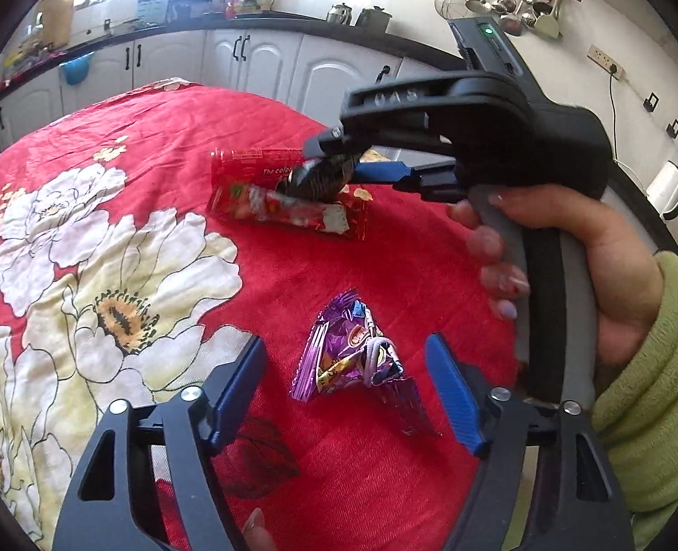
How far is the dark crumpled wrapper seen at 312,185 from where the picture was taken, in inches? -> 6.8
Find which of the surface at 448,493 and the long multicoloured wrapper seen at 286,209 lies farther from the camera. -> long multicoloured wrapper seen at 286,209
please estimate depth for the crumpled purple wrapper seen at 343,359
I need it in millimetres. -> 112
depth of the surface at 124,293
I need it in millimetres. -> 112
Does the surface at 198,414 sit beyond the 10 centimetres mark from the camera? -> No.
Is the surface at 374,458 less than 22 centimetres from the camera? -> Yes.
